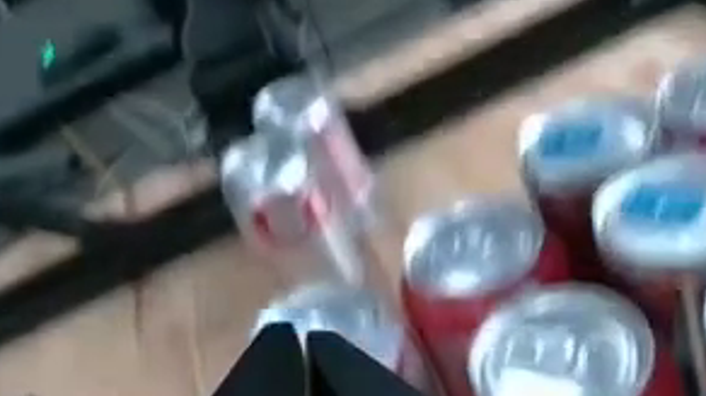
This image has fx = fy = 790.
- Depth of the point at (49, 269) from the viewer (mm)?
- 725 millimetres
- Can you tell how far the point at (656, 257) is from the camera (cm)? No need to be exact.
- 26 centimetres
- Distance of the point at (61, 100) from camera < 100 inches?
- yes
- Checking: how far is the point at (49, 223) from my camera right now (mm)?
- 649 millimetres
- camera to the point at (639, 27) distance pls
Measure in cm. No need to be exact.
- 73 centimetres
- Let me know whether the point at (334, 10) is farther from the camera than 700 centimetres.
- no
